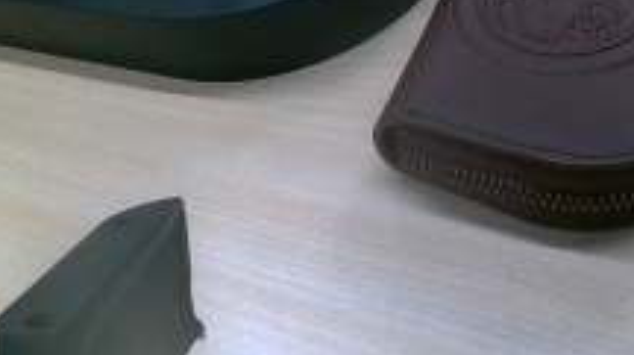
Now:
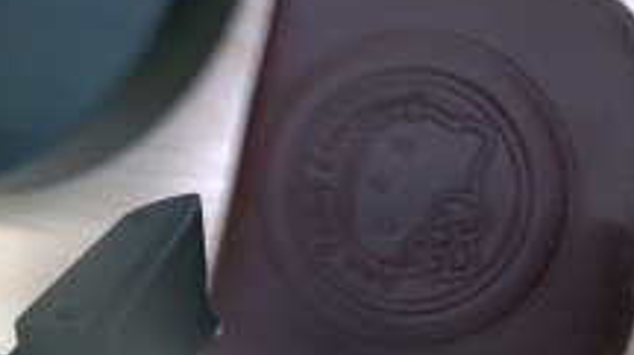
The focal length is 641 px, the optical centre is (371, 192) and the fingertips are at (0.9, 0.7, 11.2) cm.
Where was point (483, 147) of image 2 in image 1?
out of view
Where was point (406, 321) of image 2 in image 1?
[560, 59]
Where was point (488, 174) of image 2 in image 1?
out of view
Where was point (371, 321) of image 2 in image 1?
[535, 60]
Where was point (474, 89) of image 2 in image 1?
out of view
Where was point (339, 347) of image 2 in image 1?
[507, 77]
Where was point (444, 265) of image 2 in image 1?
[590, 34]
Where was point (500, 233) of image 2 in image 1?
[630, 20]
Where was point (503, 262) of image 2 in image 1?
[633, 33]
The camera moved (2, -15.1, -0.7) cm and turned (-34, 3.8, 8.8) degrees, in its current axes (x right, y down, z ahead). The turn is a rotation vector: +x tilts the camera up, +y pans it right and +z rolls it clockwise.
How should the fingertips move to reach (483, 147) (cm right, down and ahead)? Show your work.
Match in image 1: out of view, so can't triangulate
Depth ≈ 12.3 cm
Right of the camera = (x − centre x) × depth ÷ focal length = (483 − 371) × 12.3 ÷ 641 = 2.1 cm
Down from the camera = (y − centre y) × depth ÷ focal length = (147 − 192) × 12.3 ÷ 641 = -0.9 cm
From the fingertips = (right, down, depth) − fingertips = (2.1, -0.9, 12.3) − (0.9, 0.7, 11.2) = (1.2, -1.6, 1.1) cm
Between the fingers? maybe
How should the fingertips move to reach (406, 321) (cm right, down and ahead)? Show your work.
Match in image 1: (560, 59)
Lens distortion: small
With the camera's turn undone = (560, 59) rotated by (34, -3.8, -8.8) degrees = (513, -497)
Parallax in y = -497 − 321 = -818 px
Pixels from centre = -497 − 192 = -689 px
Depth = (focal length × move down − pixels from centre × move ahead) ÷ parallax = (641 × (-15.1) − (-689) × (-0.7)) ÷ (-818) = (-9679.1 − 482.3) ÷ (-818) = -10161.4 ÷ (-818) = 12.4 cm
Right of the camera = (x − centre x) × depth ÷ focal length = (406 − 371) × 12.4 ÷ 641 = 0.7 cm
Down from the camera = (y − centre y) × depth ÷ focal length = (321 − 192) × 12.4 ÷ 641 = 2.5 cm
From the fingertips = (right, down, depth) − fingertips = (0.7, 2.5, 12.4) − (0.9, 0.7, 11.2) = (-0.2, 1.8, 1.2) cm
Between the fingers? no
